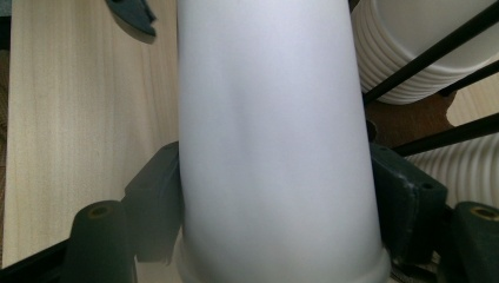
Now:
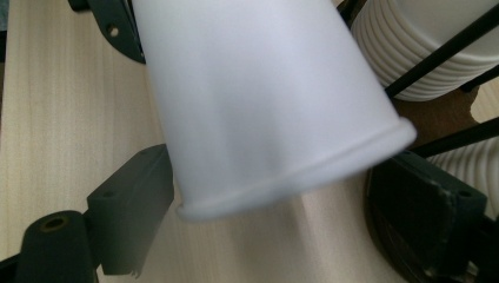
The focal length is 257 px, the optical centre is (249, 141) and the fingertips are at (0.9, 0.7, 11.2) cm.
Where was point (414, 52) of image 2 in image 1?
[393, 61]
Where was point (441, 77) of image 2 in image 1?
[417, 84]
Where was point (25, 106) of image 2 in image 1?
[30, 99]
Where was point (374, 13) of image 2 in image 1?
[360, 20]
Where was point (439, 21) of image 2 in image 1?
[414, 35]
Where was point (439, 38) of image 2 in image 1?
[415, 50]
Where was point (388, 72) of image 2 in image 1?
[371, 77]
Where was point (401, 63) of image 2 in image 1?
[382, 69]
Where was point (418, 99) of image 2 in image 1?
[398, 102]
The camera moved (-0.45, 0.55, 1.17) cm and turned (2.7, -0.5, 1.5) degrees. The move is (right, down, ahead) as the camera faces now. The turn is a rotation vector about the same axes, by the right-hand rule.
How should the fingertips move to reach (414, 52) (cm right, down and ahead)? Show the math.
Match in image 1: (393, 61)
Lens distortion: small
Corrected for the turn = (393, 61) rotated by (-2.7, 0.5, -1.5) degrees = (392, 70)
Shift in x = 392 - 414 = -22 px
Pixels from centre = 392 - 249 = 143 px
Depth = (focal length × move right - pixels from centre × move ahead) / shift = (257 × (-0.45) - 143 × 1.17) / (-22) = (-115.65 - 167.31) / (-22) = -282.96 / (-22) = 12.9 cm
Right of the camera = (x - centre x) × depth / focal length = (414 - 249) × 12.9 / 257 = 8.3 cm
Down from the camera = (y - centre y) × depth / focal length = (52 - 141) × 12.9 / 257 = -4.5 cm
From the fingertips = (right, down, depth) - fingertips = (8.3, -4.5, 12.9) - (0.9, 0.7, 11.2) = (7.4, -5.2, 1.7) cm
If I closed now, would that point be between the fingertips? no
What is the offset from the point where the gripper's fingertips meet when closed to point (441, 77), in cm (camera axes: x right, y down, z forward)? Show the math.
Match in image 1: (417, 84)
Lens distortion: small
Corrected for the turn = (417, 84) rotated by (-2.7, 0.5, -1.5) degrees = (417, 92)
Shift in x = 417 - 441 = -24 px
Pixels from centre = 417 - 249 = 168 px
Depth = (focal length × move right - pixels from centre × move ahead) / shift = (257 × (-0.45) - 168 × 1.17) / (-24) = (-115.65 - 196.56) / (-24) = -312.21 / (-24) = 13.0 cm
Right of the camera ≈ 9.9 cm
Down from the camera ≈ -3.3 cm
From the fingertips = (right, down, depth) - fingertips = (9.9, -3.3, 13.0) - (0.9, 0.7, 11.2) = (9.0, -4.0, 1.8) cm
If I closed now, would that point be between the fingertips? no
